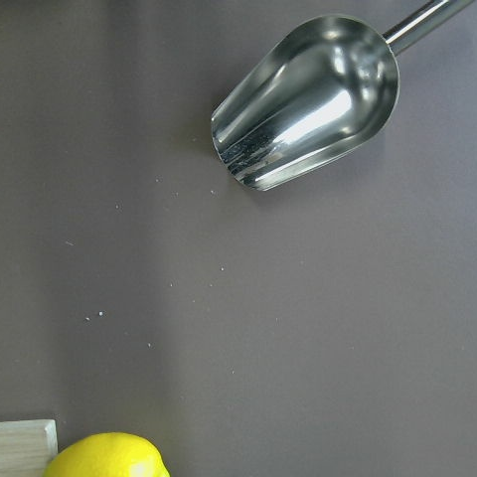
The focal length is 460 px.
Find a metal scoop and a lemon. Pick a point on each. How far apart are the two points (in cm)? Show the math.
Metal scoop: at (310, 99), depth ≈ 34.3 cm
Lemon: at (106, 456), depth ≈ 33.6 cm
Gap in the image plane ≈ 30.3 cm
Depth gap = 34.3 − 33.6 = 0.7 cm
Total distance = √(gap in the image plane² + depth gap²) = √(30.3² + 0.7²) = 30.3 cm
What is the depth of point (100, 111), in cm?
35.5
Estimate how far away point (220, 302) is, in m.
0.37
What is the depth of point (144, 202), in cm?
36.3
